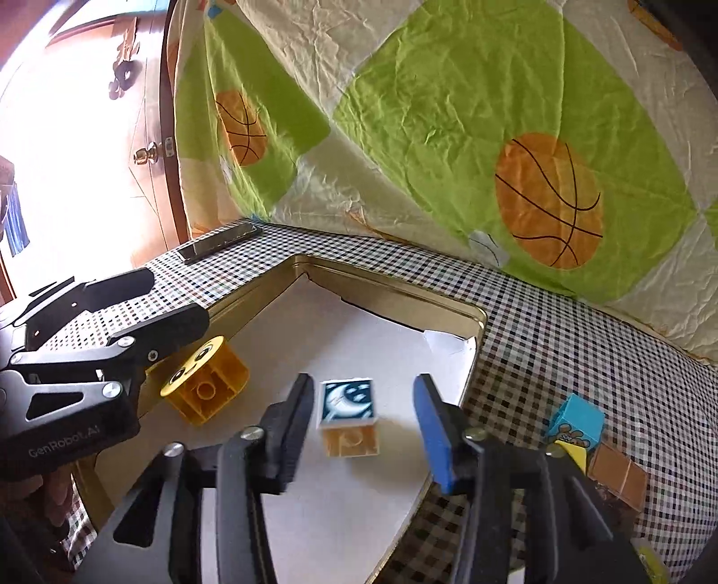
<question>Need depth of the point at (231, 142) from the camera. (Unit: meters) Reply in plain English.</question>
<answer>In camera coordinates, the point at (231, 142) has a depth of 0.400 m.</answer>
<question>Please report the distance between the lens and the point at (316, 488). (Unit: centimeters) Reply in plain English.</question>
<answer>Seen from the camera, the point at (316, 488) lies at a depth of 13.6 cm.</answer>
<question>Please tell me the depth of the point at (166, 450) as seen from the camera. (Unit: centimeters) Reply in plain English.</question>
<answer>The point at (166, 450) sits 6.0 cm from the camera.</answer>
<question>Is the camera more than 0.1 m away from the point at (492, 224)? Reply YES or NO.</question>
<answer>YES</answer>
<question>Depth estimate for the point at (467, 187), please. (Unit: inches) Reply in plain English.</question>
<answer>The camera sees the point at (467, 187) at a depth of 11.6 in.</answer>
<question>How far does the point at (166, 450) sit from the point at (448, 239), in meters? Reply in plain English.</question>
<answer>The actual distance between the point at (448, 239) and the point at (166, 450) is close to 0.385 m.</answer>
